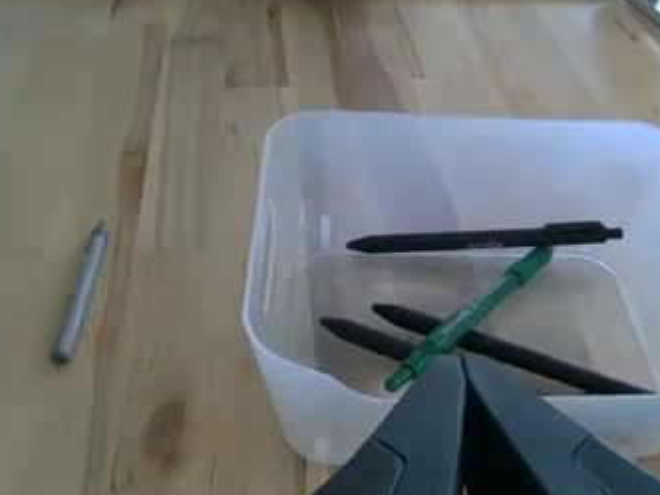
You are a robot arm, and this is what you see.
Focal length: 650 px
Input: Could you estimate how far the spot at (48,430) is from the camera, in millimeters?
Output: 273 millimeters
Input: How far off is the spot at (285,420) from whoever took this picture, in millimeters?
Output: 249 millimeters
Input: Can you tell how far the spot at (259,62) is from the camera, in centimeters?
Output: 48.1 centimeters
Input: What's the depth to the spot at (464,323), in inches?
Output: 11.7 inches
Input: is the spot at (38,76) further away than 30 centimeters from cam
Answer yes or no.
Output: Yes
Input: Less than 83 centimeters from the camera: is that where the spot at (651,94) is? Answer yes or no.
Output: Yes
